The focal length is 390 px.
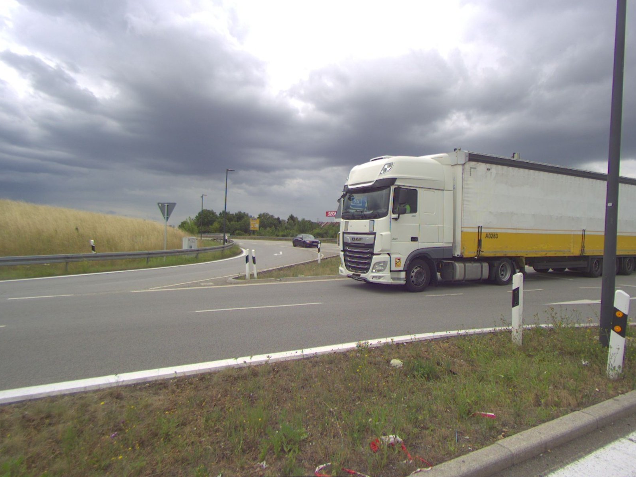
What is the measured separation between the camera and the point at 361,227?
12.4 m

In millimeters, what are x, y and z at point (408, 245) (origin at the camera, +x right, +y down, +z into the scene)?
(2559, 201, 11157)

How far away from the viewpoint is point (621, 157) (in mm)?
4557

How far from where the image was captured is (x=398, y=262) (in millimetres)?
11046

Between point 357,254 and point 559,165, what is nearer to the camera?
point 357,254

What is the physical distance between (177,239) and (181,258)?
29.0ft

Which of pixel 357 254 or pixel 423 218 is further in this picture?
pixel 357 254

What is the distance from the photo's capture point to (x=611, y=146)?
17.3ft

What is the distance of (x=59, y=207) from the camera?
3394cm

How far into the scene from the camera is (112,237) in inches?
923

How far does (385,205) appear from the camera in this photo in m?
13.5

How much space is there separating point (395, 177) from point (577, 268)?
41.5 ft

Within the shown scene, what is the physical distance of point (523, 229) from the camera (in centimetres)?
1358

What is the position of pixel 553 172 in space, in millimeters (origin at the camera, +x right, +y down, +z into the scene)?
(8516, -2282, 14314)

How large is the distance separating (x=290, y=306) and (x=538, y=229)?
34.0ft

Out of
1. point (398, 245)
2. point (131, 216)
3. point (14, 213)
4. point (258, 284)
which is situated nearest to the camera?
point (398, 245)

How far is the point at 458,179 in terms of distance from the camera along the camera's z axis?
12.0 m

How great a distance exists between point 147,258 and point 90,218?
862cm

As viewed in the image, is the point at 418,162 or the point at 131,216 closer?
the point at 418,162

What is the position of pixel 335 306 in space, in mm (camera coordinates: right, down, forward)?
(377, 1384, 8296)

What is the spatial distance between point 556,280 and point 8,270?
65.1ft

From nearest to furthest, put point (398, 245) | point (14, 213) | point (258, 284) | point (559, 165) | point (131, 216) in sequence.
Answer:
point (398, 245) → point (258, 284) → point (559, 165) → point (14, 213) → point (131, 216)

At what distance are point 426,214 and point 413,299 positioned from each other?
309 cm
